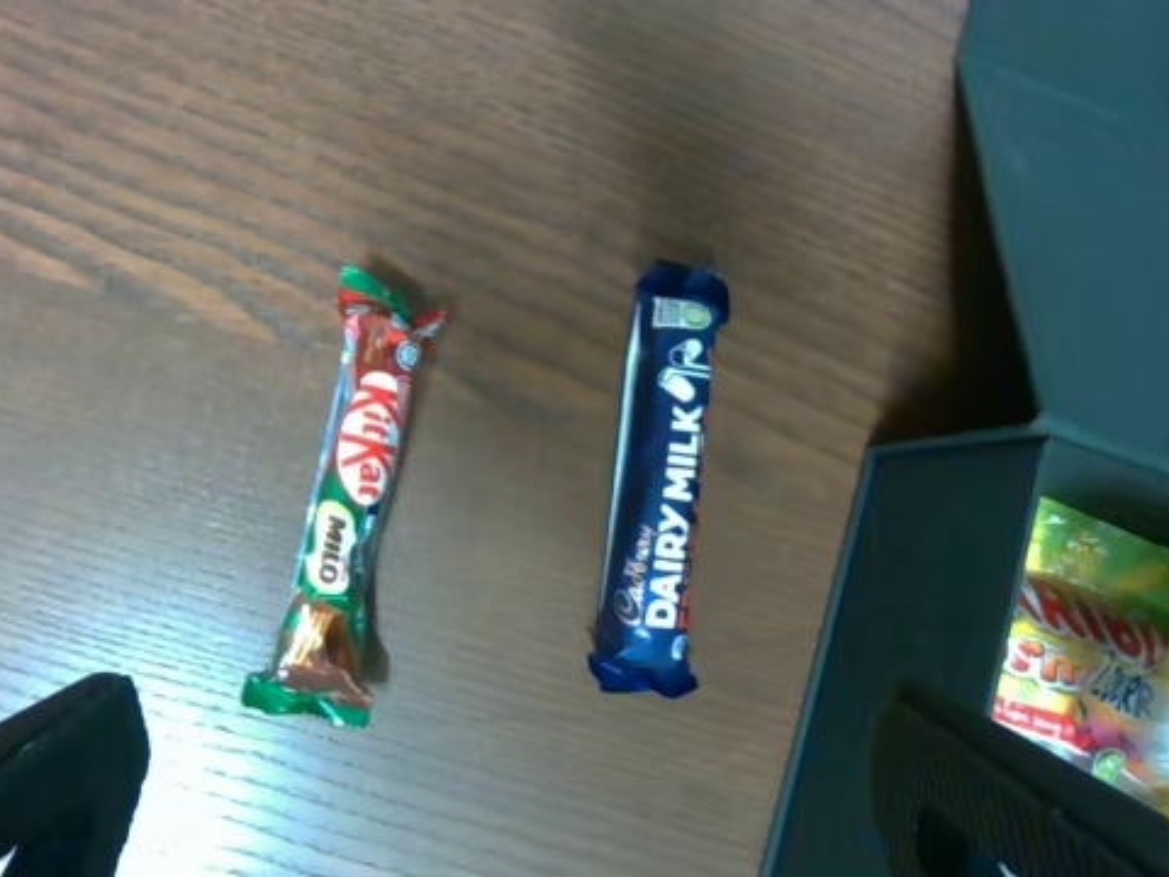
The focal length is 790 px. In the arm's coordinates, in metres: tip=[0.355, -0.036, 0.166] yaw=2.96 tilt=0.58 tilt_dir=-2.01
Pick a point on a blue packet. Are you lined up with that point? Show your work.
Blue packet: pixel (636, 658)
Spot straight below the gripper: (409, 590)
Offset right in the image ≈ 0.072 m
Offset up in the image ≈ -0.020 m
Image right, in the arm's axes = (cos(yaw), sin(yaw)) = (cos(2.96), sin(2.96)) = (-0.984, 0.181)
Image up, in the arm's axes = (-sin(yaw), cos(yaw)) = (-0.181, -0.984)
Move = offset right × image right + offset up × image up = 0.072 × (-0.984, 0.181) + (-0.020) × (-0.181, -0.984) = (-0.067, 0.033) m
Goal = tip + move = (0.355, -0.036) + (-0.067, 0.033) = (0.288, -0.003) m
Length of the move = √((-0.067)² + 0.033²) = 0.075 m
Lined up (within 0.02 m)? 0.075 ≥ 0.02, so no
